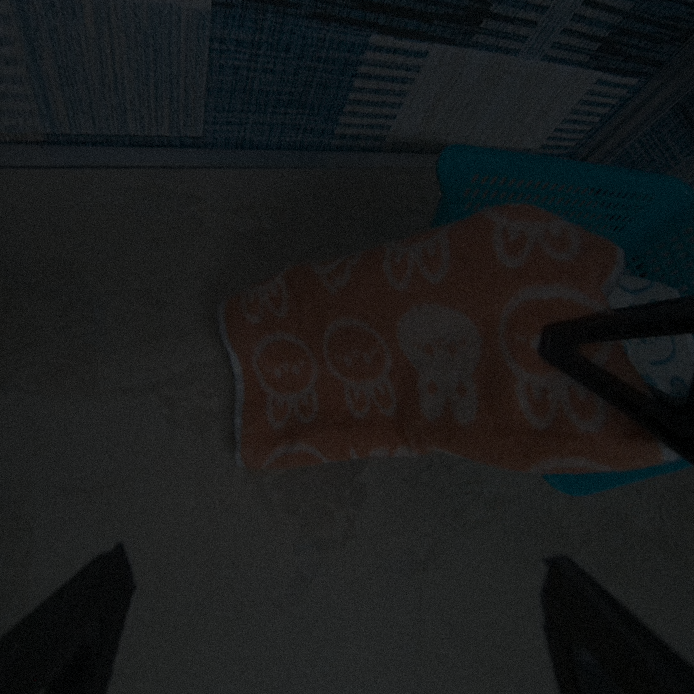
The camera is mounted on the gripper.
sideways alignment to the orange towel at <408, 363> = 1.8 inches to the right
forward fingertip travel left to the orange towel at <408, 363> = 6.1 inches
